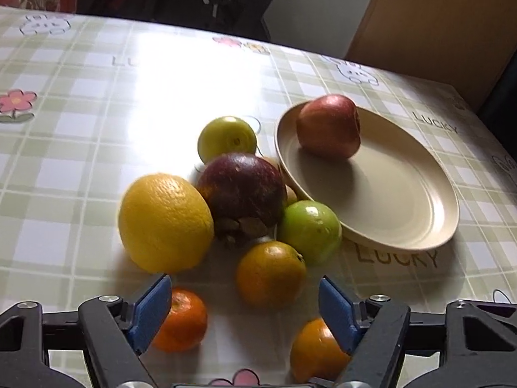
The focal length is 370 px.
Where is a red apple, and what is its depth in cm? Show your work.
Pixel: (327, 122)
Edges: (326, 95), (329, 159)
Apparent span = √((329 - 326)² + (159 - 95)²) = 64 px
True span ≈ 5.9 cm
Depth = focal length × true span / apparent span = 370 × 5.9 / 64 = 34.1 cm
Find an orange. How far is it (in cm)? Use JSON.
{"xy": [183, 327], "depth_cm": 18.6}
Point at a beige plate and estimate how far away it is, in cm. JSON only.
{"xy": [391, 196], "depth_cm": 34.3}
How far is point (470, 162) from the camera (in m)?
0.46
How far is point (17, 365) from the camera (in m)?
0.06
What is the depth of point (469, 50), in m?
0.62
